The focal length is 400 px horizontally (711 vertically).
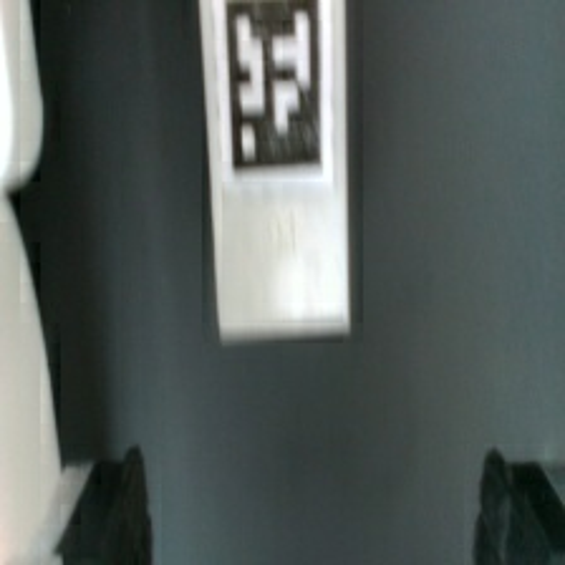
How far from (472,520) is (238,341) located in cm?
8.5

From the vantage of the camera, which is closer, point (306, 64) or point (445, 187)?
point (306, 64)

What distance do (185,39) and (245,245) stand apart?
0.142ft

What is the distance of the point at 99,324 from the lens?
0.122m

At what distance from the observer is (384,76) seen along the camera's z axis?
11.4 centimetres

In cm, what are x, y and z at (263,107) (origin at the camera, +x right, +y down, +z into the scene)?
(-0.5, -2.1, 8.7)

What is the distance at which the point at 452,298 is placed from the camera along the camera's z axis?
4.87 inches

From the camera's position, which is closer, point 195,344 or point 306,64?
point 306,64

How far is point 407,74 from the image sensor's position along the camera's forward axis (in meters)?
0.114

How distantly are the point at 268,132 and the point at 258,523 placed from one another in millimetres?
78

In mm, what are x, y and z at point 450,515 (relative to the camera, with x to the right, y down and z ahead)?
(55, 45, 133)

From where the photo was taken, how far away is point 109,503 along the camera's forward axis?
72mm

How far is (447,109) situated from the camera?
11.6 centimetres

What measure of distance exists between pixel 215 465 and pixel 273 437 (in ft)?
0.064

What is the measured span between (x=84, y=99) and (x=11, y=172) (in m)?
0.022

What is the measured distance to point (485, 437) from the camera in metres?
0.130

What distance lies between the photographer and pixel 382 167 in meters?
0.118

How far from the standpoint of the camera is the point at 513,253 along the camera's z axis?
12.2 cm

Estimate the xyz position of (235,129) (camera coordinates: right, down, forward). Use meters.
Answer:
(-0.011, -0.018, 0.087)

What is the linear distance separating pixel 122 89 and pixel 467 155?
10.0 centimetres

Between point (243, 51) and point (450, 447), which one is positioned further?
point (450, 447)
